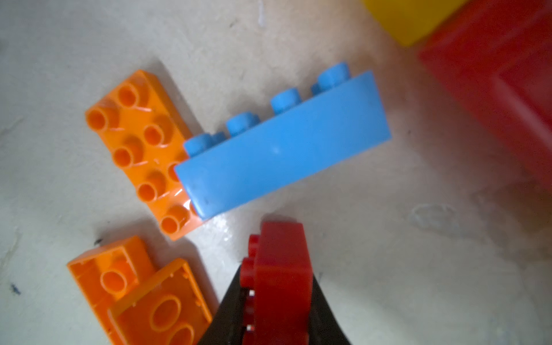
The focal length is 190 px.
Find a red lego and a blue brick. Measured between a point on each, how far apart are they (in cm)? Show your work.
Red lego: pixel (277, 268), depth ≈ 6.4 cm
Blue brick: pixel (273, 152), depth ≈ 5.9 cm
Offset in the image plane ≈ 3.5 cm
Depth offset = 6.4 − 5.9 = 0.5 cm
Total distance = √(offset in the image plane² + depth offset²) = √(3.5² + 0.5²) = 3.5 cm
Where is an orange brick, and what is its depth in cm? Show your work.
Pixel: (135, 118)
Edge pixels: (127, 176), (190, 133)
Apparent span = √((190 − 127)² + (176 − 133)²) = 76 px
Physical span ≈ 3.2 cm
Distance = focal length × physical span ÷ apparent span = 190 × 3.2 ÷ 76 = 8.0 cm
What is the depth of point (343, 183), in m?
0.091
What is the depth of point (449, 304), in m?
0.101
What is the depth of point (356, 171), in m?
0.090
